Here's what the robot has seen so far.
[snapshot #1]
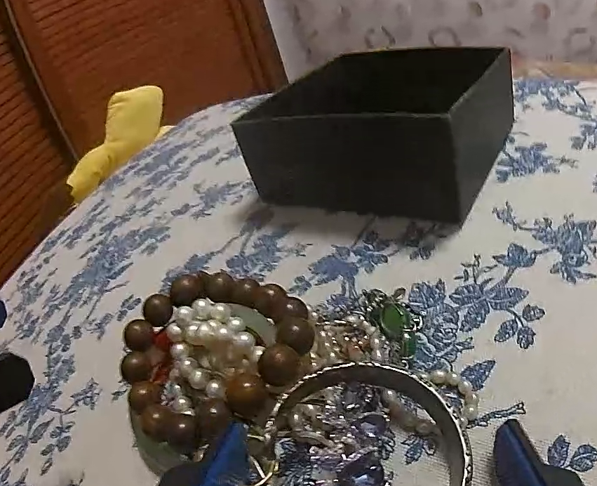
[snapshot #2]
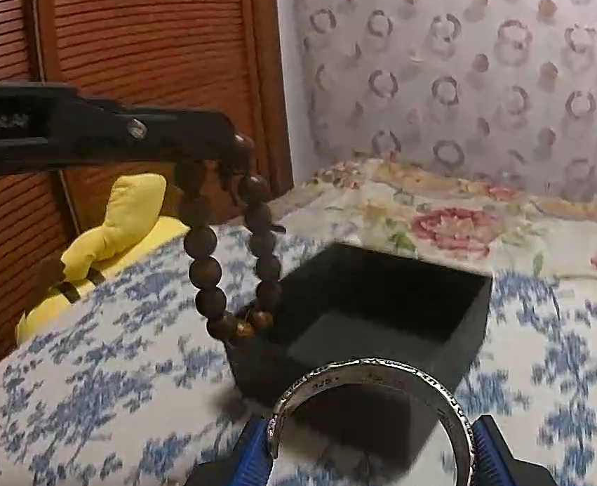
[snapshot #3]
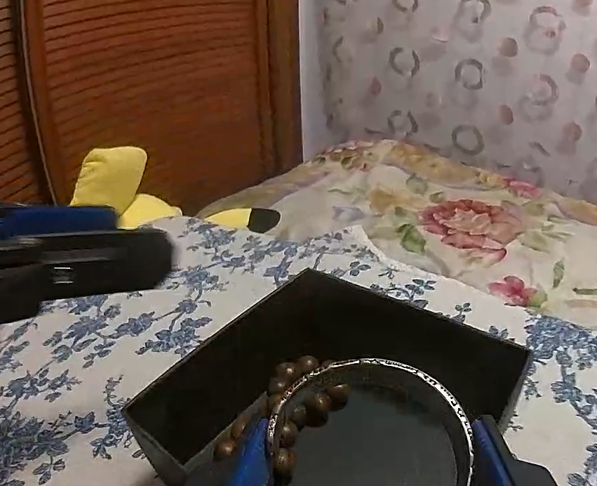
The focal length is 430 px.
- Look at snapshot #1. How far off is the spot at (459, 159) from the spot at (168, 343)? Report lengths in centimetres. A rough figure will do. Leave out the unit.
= 14
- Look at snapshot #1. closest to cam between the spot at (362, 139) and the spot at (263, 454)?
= spot at (263, 454)
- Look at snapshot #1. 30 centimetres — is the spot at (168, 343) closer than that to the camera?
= Yes
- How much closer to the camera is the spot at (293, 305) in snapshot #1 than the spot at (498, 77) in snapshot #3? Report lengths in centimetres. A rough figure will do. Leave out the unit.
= 155
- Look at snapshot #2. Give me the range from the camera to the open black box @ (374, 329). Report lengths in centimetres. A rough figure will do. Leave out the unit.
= 32
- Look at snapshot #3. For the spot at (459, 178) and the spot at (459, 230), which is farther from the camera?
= spot at (459, 178)
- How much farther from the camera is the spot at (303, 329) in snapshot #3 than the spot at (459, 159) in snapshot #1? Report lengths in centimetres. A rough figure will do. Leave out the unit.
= 6
